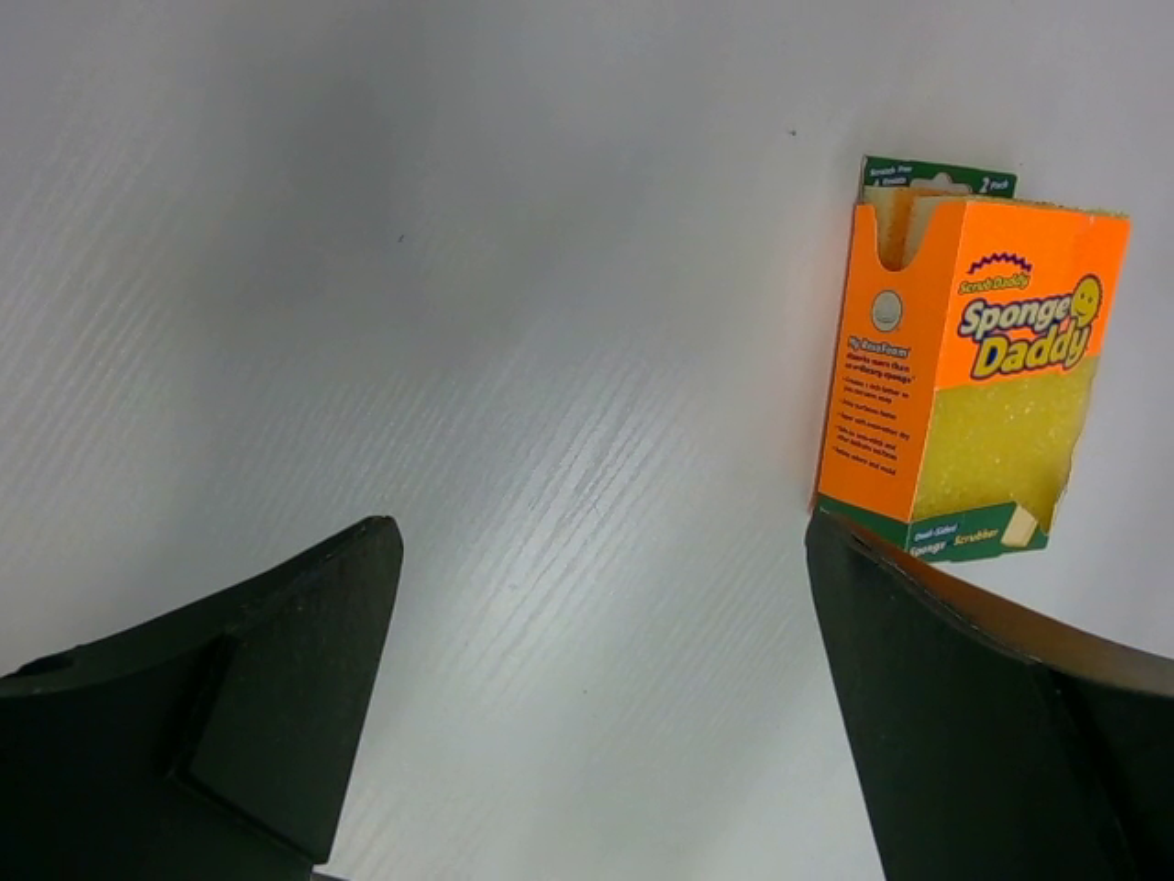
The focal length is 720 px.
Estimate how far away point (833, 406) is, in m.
0.257
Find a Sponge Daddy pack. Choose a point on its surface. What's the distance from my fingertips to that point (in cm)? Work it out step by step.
Where the fingertips would meet: pixel (600, 534), depth ≈ 14.9 cm
Sponge Daddy pack: pixel (980, 292), depth ≈ 21.3 cm
Forward = object depth - fingertip depth = 21.3 - 14.9 = 6.4 cm
Right of the fingertips ≈ 11.4 cm
Down from the fingertips ≈ -6.4 cm
Total distance = √(forward² + right² + down²) = √(6.4² + 11.4² + (-6.4)²) = 14.6 cm
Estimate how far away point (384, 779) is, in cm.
24.7
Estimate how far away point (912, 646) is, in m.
0.098
